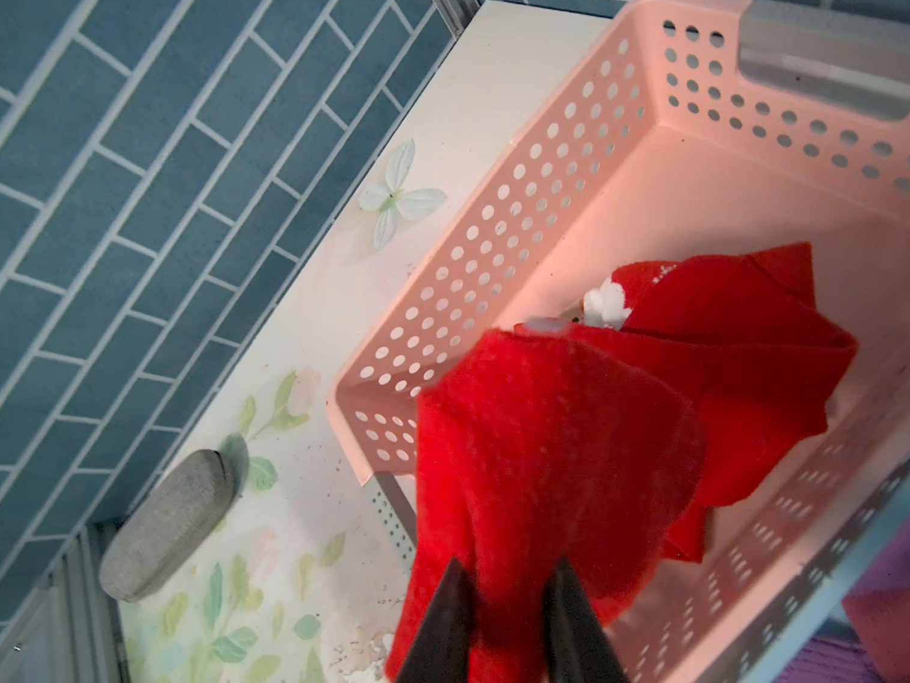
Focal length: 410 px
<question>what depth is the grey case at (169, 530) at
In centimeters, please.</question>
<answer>~36.2 cm</answer>
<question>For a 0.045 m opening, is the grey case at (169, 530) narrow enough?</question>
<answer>no</answer>
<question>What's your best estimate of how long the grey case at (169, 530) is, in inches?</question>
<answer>~6.2 in</answer>
